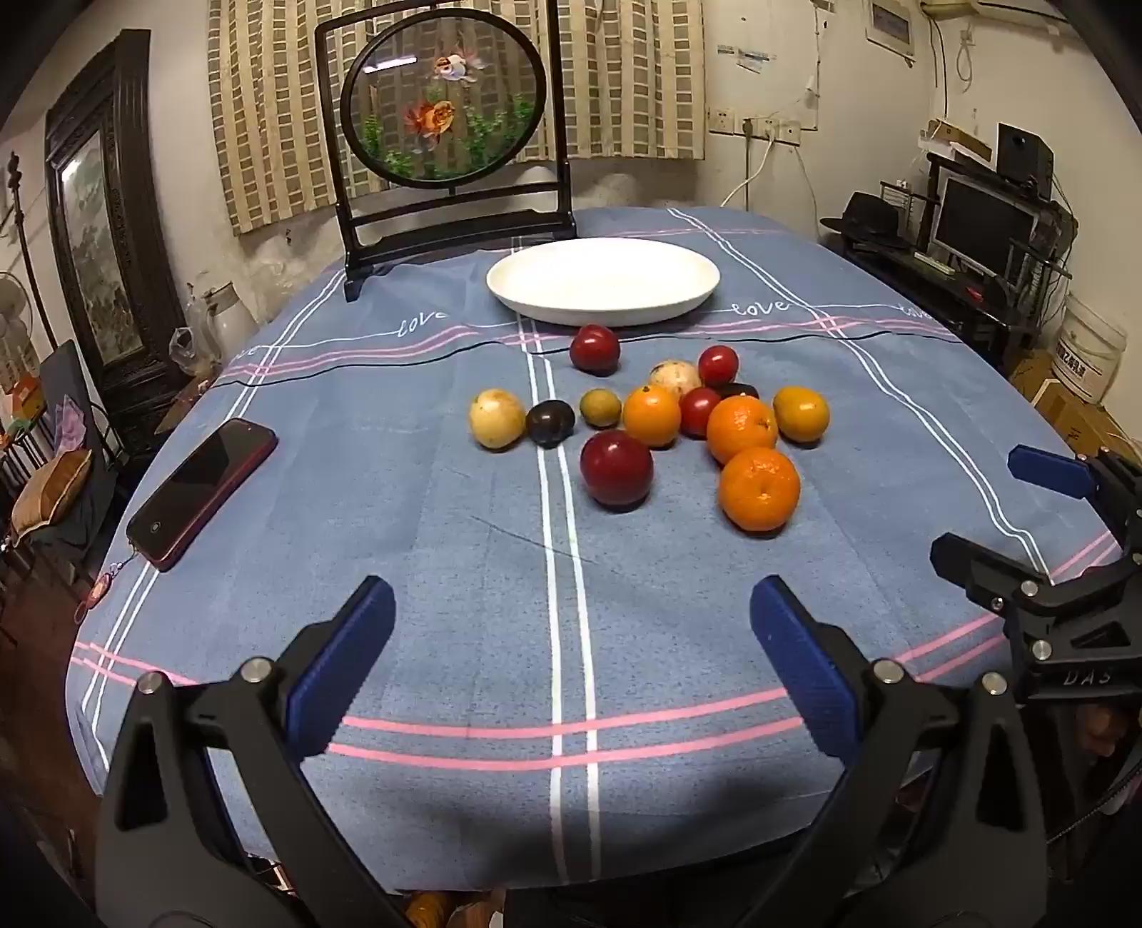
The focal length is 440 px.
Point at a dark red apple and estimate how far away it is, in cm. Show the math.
Pixel: (616, 465)
Opposite edges: (616, 430), (616, 506)
Size in the image = 506 - 430 = 76 px
Actual size ≈ 4.0 cm
Distance from the camera = focal length · actual size / size in the image = 440 · 4.0 / 76 = 23.2 cm
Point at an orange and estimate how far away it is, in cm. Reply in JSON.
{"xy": [759, 487], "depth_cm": 20.6}
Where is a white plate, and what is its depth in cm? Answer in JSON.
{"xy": [577, 281], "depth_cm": 48.9}
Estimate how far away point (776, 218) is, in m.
1.208
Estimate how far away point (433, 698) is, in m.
0.155
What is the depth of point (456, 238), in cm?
59.7
